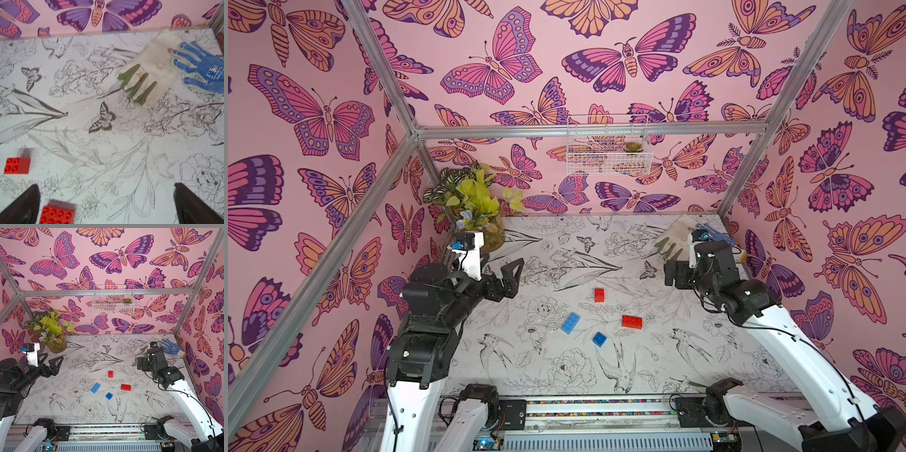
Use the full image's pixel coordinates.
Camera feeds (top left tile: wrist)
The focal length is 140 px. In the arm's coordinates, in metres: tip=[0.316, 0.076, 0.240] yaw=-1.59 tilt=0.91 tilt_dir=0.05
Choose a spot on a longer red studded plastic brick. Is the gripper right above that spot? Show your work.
Longer red studded plastic brick: at (57, 215)
Spot straight below the gripper: (115, 186)
Offset right in the picture ≈ -0.118 m
Offset up in the picture ≈ -0.050 m
Picture right, in the arm's axes = (cos(yaw), sin(yaw)) = (cos(-1.59), sin(-1.59)) = (-0.019, -1.000)
Picture up, in the arm's axes = (-sin(yaw), cos(yaw)) = (1.000, -0.019)
Move = offset right × picture right + offset up × picture up = -0.118 × (-0.019, -1.000) + (-0.050) × (1.000, -0.019) = (-0.048, 0.119) m
New position = tip + move = (0.316, 0.076) + (-0.048, 0.119) = (0.268, 0.195) m
Distance to move = √((-0.048)² + 0.119²) = 0.128 m
Lined up (within 0.02 m)? 0.128 ≥ 0.02, so no
